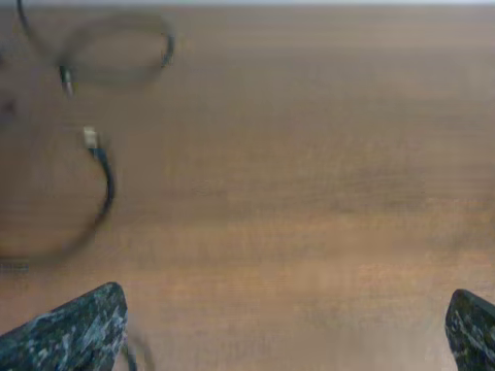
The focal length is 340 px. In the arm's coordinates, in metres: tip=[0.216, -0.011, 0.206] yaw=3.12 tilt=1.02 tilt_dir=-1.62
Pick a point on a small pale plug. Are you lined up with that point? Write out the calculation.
Small pale plug: at (89, 134)
Where the gripper would land, going straight down: (278, 364)
Error right in the image ≈ -0.235 m
Error up in the image ≈ 0.239 m
Image right, in the arm's axes = (cos(yaw), sin(yaw)) = (cos(3.12), sin(3.12)) = (-1.000, 0.022)
Image up, in the arm's axes = (-sin(yaw), cos(yaw)) = (-0.022, -1.000)
Move = error right × image right + error up × image up = -0.235 × (-1.000, 0.022) + 0.239 × (-0.022, -1.000) = (0.230, -0.244) m
New position = tip + move = (0.216, -0.011) + (0.230, -0.244) = (0.446, -0.255) m
Length of the move = √(0.230² + (-0.244)²) = 0.335 m
Lined up (within 0.02 m)? 0.335 ≥ 0.02, so no
